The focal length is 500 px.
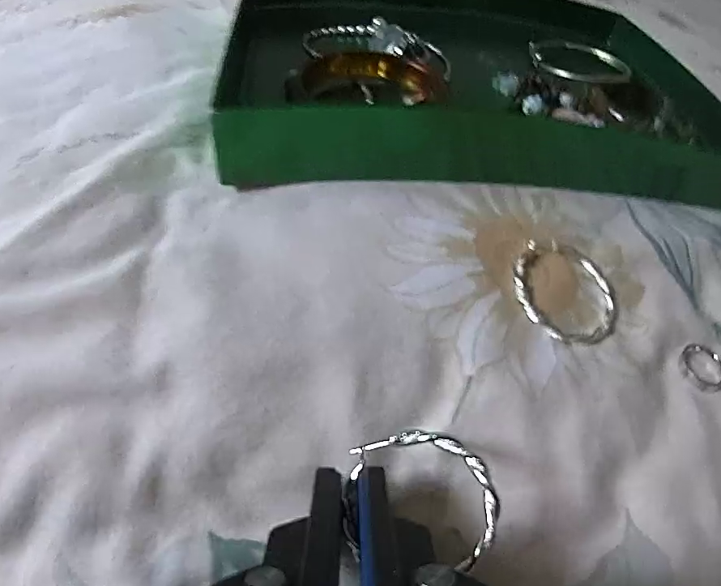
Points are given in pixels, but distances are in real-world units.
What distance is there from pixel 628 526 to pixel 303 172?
0.541 ft

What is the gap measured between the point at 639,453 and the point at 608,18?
1.233 ft

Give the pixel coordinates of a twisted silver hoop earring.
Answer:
(478, 493)

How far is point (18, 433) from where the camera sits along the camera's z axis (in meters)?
0.12

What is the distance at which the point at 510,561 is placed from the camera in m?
0.11

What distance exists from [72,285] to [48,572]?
96 mm

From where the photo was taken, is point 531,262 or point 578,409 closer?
point 578,409

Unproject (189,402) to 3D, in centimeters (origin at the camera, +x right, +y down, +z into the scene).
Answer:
(-4.8, 3.0, 13.1)

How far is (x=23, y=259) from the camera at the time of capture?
6.21 inches

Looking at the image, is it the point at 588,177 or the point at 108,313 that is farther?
the point at 588,177

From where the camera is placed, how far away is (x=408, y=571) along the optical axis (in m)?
0.08

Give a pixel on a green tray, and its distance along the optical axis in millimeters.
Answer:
(440,147), 184 millimeters

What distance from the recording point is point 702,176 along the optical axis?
201mm

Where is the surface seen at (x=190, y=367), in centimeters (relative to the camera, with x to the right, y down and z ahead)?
(-4.9, 2.1, 13.7)

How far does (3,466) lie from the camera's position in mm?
111

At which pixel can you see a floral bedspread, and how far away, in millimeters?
(31,288), 150 millimeters

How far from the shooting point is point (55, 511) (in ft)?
0.35

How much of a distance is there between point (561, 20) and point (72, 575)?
45.5cm

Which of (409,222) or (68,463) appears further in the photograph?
(409,222)

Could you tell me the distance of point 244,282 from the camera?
15.7 cm

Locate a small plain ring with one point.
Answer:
(703, 368)
